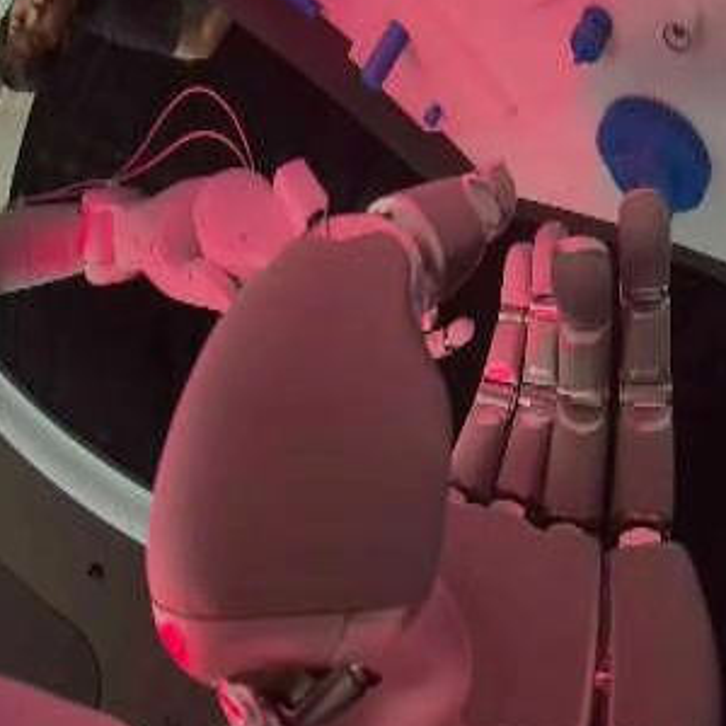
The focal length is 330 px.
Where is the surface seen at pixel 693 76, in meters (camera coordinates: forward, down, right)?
(0.054, -0.077, 0.111)

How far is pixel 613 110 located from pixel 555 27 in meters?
0.040

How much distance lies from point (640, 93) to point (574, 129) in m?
0.057

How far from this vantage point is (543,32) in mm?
96

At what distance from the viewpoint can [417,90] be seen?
235 mm

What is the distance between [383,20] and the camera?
177 millimetres

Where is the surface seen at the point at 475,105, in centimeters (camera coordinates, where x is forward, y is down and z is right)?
(19.3, -14.8, 7.7)

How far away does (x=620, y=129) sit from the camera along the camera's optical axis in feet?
0.318

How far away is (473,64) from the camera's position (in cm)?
15.3

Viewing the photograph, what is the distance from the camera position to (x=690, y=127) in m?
0.070

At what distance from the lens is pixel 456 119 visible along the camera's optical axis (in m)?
0.232

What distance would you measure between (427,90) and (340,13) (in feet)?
0.312

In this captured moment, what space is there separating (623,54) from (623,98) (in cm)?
2.2

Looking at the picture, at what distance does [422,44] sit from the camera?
0.172 metres

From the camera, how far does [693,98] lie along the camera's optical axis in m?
0.060

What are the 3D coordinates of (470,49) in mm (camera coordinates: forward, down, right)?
(143, -143, 57)

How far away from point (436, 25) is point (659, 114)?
0.130 m
